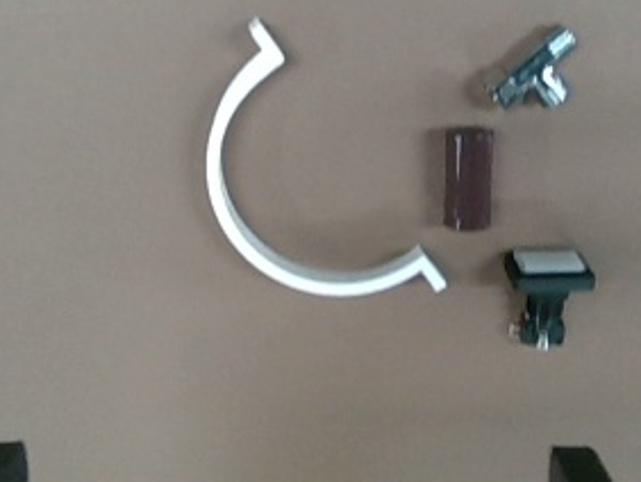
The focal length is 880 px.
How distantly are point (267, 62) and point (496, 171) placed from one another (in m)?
0.161

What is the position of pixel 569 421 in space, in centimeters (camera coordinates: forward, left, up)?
(61.3, -17.1, -12.3)

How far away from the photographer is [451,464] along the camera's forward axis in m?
0.618

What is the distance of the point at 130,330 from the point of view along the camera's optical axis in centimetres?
57.5

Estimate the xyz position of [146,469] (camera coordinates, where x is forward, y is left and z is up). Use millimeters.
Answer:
(607, 116, -152)

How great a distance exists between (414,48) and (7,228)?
27.4 cm

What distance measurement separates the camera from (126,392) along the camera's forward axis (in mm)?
589

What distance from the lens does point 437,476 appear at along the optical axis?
62.1 centimetres

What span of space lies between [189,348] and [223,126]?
6.06 inches

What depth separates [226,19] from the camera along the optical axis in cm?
51.6

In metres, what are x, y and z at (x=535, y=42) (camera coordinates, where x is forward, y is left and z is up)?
(0.528, -0.131, 0.122)

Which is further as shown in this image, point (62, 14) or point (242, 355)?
point (242, 355)

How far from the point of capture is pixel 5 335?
57.2cm

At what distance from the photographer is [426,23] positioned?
1.711 feet

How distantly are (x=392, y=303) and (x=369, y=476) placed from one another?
127mm

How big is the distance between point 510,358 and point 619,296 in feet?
0.273

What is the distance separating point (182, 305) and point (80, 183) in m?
0.101

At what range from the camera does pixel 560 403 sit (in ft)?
1.994

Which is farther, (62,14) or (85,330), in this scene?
(85,330)

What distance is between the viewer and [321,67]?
52.7cm
